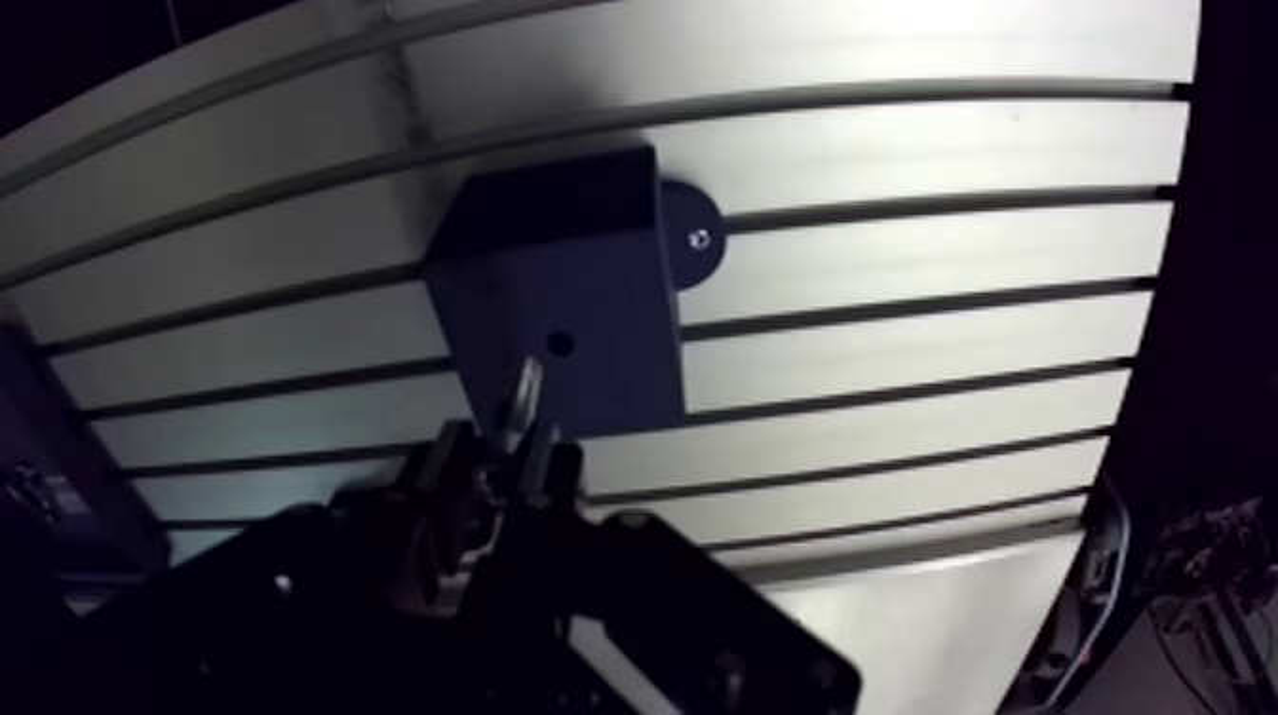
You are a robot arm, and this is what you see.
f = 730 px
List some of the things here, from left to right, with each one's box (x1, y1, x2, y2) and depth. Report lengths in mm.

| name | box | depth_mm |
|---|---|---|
| dark blue bracket | [0, 325, 167, 580] | 393 |
| dark blue bracket | [424, 146, 726, 439] | 219 |

